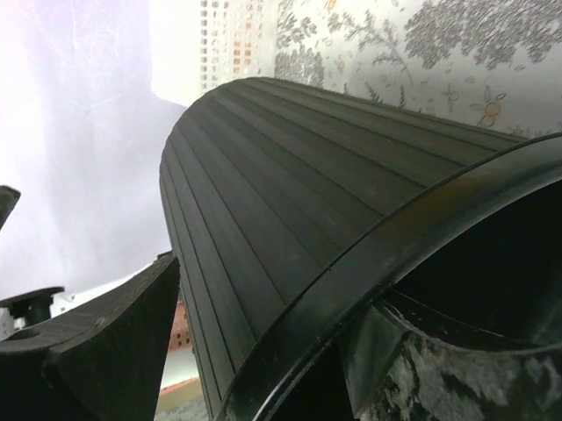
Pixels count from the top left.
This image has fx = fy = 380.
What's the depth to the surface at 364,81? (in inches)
About 14.3 inches.
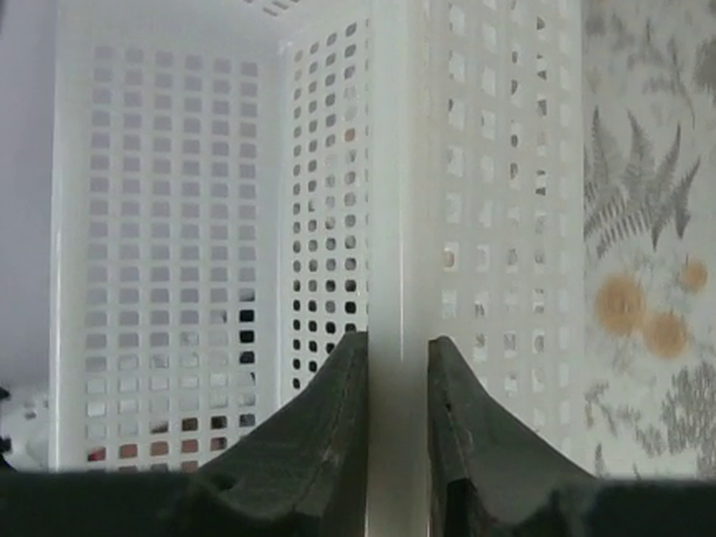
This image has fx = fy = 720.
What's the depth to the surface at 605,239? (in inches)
About 18.6 inches.
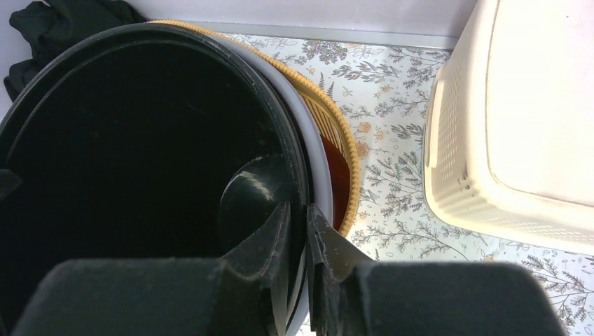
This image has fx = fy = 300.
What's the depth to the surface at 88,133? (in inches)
About 9.3 inches.
